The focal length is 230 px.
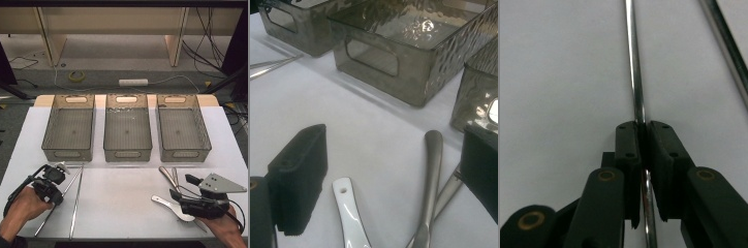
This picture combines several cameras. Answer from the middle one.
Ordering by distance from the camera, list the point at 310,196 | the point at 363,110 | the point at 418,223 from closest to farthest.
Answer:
the point at 310,196 < the point at 418,223 < the point at 363,110

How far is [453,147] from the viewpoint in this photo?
232 mm

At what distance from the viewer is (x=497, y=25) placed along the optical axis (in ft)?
1.209

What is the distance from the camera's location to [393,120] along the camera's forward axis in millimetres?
261

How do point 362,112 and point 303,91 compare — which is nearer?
point 362,112

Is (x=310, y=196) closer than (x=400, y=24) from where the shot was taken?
Yes

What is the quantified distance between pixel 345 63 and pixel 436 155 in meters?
0.182

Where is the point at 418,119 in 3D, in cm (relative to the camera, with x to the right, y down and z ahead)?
(5.1, -0.5, 26.1)

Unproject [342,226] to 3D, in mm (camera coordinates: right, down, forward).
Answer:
(-24, 80, 173)

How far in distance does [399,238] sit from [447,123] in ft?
0.453

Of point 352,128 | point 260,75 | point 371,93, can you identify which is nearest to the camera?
point 352,128

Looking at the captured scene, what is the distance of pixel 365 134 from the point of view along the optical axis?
24.7 centimetres

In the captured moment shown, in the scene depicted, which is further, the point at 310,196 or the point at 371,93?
the point at 371,93

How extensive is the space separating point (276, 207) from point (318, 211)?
5.26 inches

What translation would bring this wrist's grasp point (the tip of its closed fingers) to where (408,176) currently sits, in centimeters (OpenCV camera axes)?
(2.4, 4.2, 9.7)

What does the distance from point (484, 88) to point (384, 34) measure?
249 mm

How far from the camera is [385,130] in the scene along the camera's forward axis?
9.86 inches

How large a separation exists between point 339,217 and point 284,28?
0.320 meters

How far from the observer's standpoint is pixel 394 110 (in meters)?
0.274

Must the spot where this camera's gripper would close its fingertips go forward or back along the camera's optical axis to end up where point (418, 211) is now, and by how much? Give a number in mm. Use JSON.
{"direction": "forward", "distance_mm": 74}

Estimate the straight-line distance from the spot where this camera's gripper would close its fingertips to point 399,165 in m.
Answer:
0.111

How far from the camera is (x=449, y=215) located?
183mm

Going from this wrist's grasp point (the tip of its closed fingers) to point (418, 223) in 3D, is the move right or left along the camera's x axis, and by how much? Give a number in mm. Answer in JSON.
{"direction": "right", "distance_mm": 26}

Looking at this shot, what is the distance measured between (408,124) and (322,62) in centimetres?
18.4

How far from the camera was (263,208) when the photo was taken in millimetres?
53

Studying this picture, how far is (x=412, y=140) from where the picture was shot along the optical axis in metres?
0.240

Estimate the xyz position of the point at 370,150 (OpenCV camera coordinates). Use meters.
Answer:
(-0.004, 0.027, 0.232)
